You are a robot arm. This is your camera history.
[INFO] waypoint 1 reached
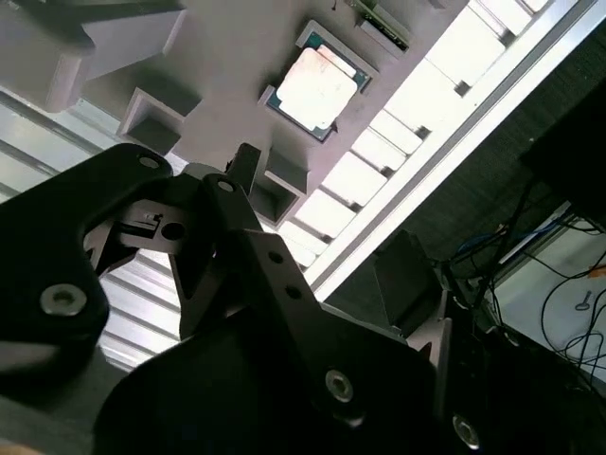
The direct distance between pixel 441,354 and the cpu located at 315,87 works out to 19.8 cm.
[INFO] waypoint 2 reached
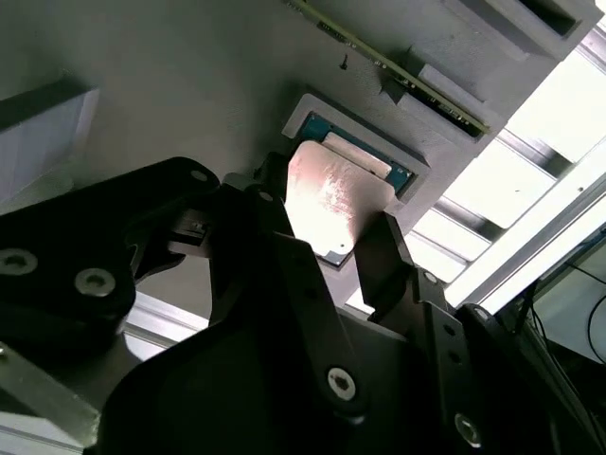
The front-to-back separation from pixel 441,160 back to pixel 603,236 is 83.1 cm.
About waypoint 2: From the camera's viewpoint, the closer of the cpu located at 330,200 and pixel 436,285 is pixel 436,285.
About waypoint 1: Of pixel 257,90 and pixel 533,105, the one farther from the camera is pixel 533,105.
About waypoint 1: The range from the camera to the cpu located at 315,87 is 24.5 cm.
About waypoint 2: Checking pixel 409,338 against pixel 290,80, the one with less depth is pixel 409,338.
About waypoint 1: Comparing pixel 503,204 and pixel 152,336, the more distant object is pixel 503,204.
